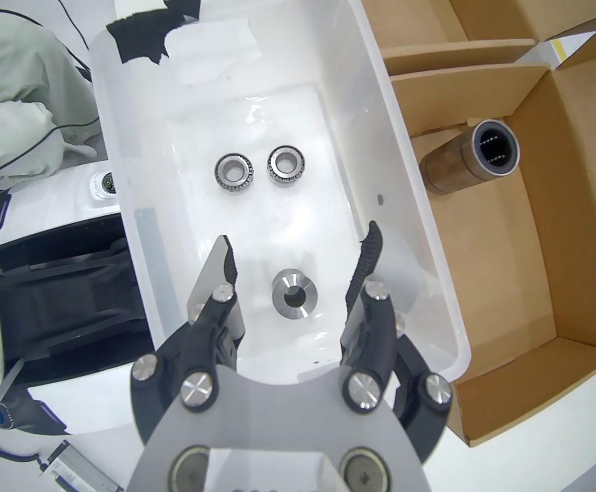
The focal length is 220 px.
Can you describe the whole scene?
A two-fingered gripper reaches over a translucent white bin that holds two roller bearings and a shiny metal ring-shaped part. To the right is an open cardboard box with a metal cylinder inside. On the left are a black object, some cables and part of a person in light clothing.
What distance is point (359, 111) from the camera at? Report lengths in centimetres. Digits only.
18.1
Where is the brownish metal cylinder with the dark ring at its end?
It is in the cardboard box to the right of the plastic bin.
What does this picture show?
A gripper is held over a translucent plastic bin with a few round metal parts in it, beside an open cardboard box.
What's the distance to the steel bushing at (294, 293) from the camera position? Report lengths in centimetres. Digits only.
18.3
